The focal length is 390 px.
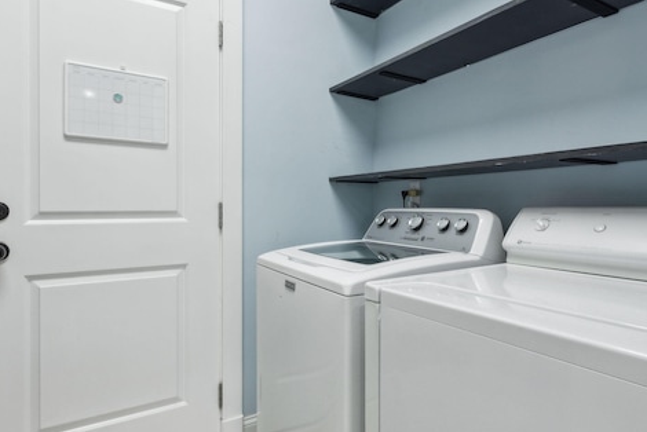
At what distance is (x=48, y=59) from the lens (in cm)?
142

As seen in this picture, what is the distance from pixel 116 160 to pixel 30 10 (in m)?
0.56

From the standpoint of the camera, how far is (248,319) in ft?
5.84

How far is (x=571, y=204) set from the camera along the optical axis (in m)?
1.24

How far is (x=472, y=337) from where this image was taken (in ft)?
2.24

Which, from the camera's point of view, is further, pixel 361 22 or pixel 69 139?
pixel 361 22

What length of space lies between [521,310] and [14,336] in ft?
5.26

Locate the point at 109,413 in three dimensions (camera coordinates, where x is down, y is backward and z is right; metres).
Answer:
(0.75, -1.55, -0.80)

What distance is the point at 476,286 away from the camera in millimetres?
880

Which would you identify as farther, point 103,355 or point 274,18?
point 274,18

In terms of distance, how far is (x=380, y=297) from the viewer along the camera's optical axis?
91 centimetres

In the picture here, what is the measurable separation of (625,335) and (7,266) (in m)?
1.73

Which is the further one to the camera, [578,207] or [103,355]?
[103,355]

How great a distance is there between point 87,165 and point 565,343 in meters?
1.58

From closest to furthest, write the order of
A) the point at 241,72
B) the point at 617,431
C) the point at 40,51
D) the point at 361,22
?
the point at 617,431 → the point at 40,51 → the point at 241,72 → the point at 361,22

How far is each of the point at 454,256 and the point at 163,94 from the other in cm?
129

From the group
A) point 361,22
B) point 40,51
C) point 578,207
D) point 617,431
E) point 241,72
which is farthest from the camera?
point 361,22

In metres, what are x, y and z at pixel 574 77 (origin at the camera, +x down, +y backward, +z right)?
(-0.46, -1.21, 0.83)

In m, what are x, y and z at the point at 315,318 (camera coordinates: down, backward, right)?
(0.29, -1.09, -0.02)

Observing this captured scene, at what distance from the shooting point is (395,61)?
1.52 meters

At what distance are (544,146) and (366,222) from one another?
1.01 meters

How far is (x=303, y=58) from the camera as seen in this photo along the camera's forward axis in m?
1.89

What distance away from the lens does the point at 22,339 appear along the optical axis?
4.66ft
